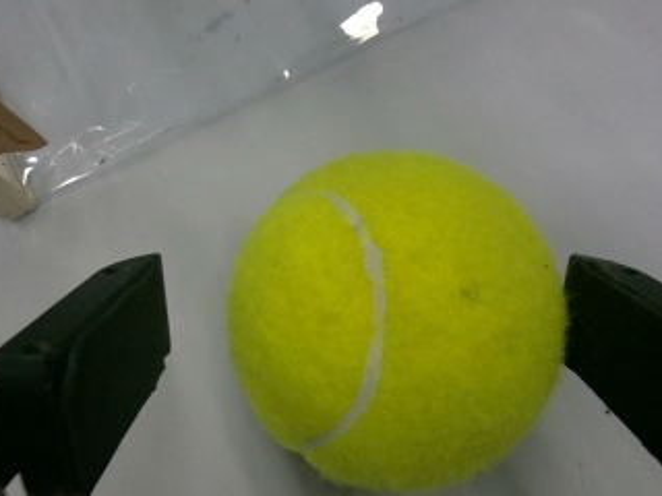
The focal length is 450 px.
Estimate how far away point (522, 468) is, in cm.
11.2
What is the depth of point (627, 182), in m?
0.131
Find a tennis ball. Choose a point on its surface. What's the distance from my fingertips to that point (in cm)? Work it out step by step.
Where the fingertips would meet: pixel (359, 282), depth ≈ 11.2 cm
Tennis ball: pixel (396, 304), depth ≈ 6.2 cm
Ahead = object depth - fingertip depth = 6.2 - 11.2 = -5.0 cm
Right of the fingertips ≈ 0.1 cm
Down from the fingertips ≈ 0.0 cm
Total distance = √(ahead² + right² + down²) = √((-5.0)² + 0.1² + 0.0²) = 5.0 cm
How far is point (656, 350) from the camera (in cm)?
6.9
